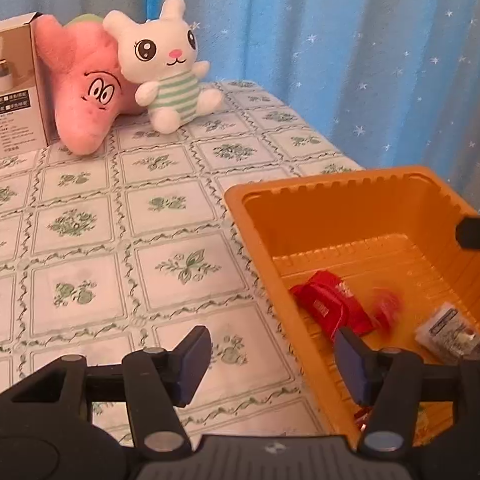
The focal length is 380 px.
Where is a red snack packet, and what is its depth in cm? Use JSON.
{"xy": [327, 298], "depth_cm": 26.9}
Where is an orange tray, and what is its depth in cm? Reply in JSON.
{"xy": [377, 227], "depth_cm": 35.9}
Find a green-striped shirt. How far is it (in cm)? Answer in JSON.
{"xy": [179, 91], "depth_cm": 45.8}
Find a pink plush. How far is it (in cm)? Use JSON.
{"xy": [92, 91], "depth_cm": 42.7}
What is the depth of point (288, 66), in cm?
73.5
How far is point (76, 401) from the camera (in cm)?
6.9
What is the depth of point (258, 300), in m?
0.294
